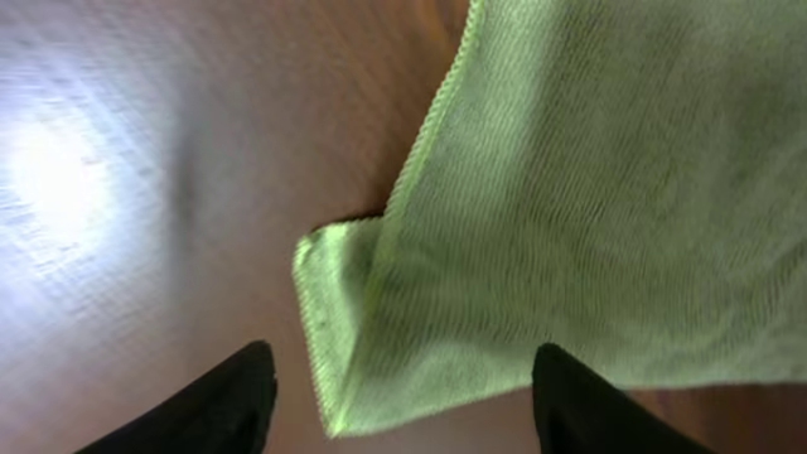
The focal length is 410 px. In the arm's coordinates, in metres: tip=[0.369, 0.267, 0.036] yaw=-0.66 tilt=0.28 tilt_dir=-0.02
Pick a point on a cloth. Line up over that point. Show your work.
Cloth: pixel (589, 228)
Where the gripper would land: (369, 295)
Error right in the image ~ 0.079 m
Error up in the image ~ 0.020 m
Image right, in the arm's axes = (cos(yaw), sin(yaw)) = (cos(-0.66), sin(-0.66)) = (0.790, -0.613)
Image up, in the arm's axes = (-sin(yaw), cos(yaw)) = (0.613, 0.790)
Move = error right * image right + error up * image up = 0.079 * (0.790, -0.613) + 0.020 * (0.613, 0.790) = (0.075, -0.033) m
New position = tip + move = (0.369, 0.267) + (0.075, -0.033) = (0.444, 0.234) m
Length of the move = sqrt(0.075**2 + (-0.033)**2) = 0.082 m
Lined up already (within 0.02 m)? 0.082 >= 0.02, so no
